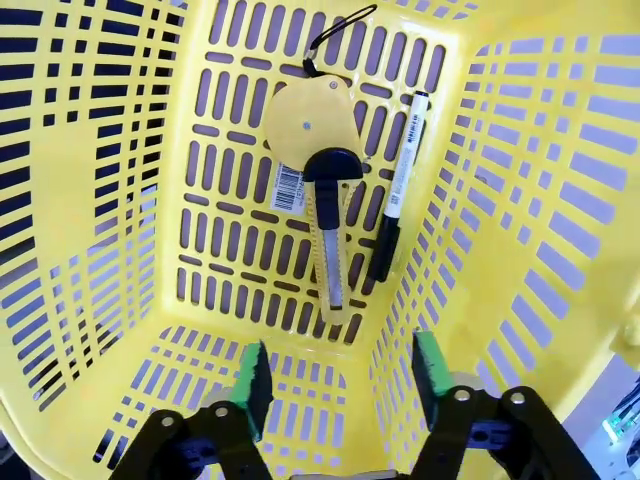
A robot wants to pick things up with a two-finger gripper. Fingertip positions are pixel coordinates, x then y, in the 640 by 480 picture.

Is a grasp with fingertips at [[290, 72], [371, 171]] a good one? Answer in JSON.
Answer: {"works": true}

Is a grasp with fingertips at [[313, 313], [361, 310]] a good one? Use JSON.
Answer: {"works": false, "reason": "slips"}

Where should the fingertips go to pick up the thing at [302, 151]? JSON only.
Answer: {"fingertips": [[293, 221], [359, 208]]}

